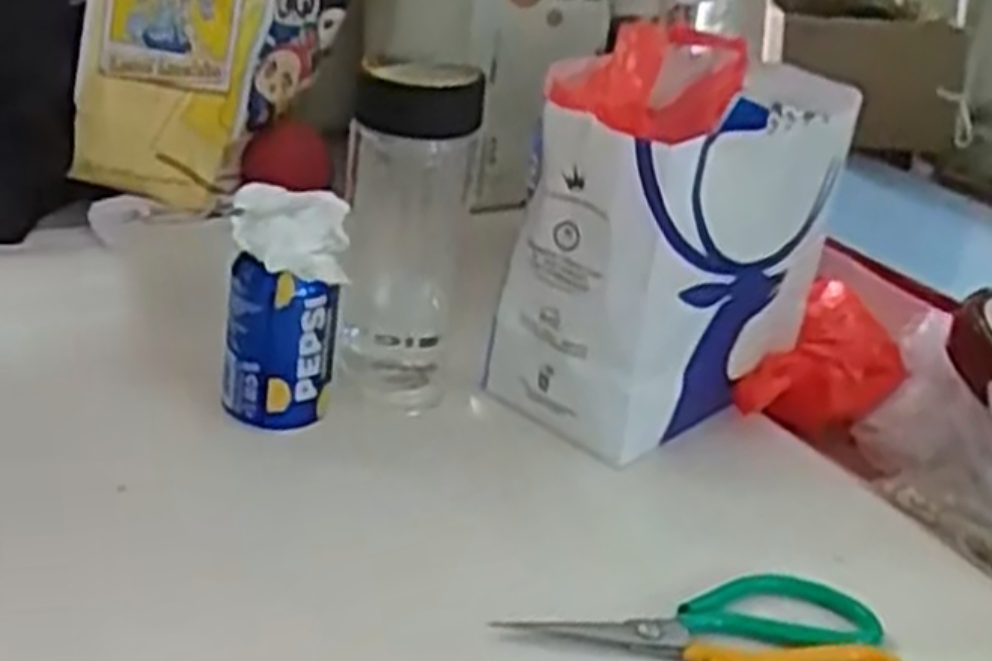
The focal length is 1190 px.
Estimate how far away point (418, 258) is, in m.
0.70
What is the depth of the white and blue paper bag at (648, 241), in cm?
76.3
